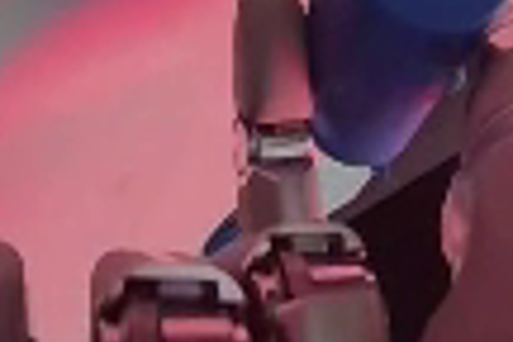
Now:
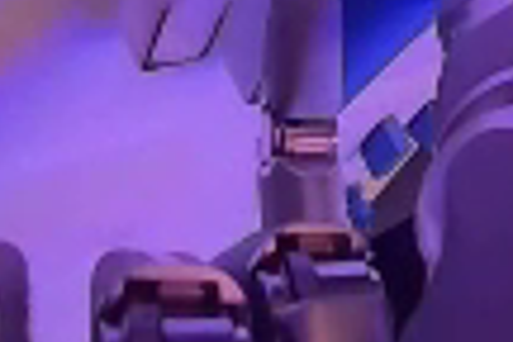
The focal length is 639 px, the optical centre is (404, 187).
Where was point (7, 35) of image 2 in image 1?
out of view
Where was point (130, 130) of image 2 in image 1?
[131, 63]
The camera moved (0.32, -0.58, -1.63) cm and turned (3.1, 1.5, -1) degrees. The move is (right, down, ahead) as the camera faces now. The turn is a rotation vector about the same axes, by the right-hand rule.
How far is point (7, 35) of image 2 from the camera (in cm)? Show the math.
In image 1: out of view, so can't triangulate
Estimated depth ~ 11.5 cm
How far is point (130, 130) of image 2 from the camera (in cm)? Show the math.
In image 1: (131, 63)
Lens distortion: too large to triangulate
Estimated depth ~ 17.6 cm
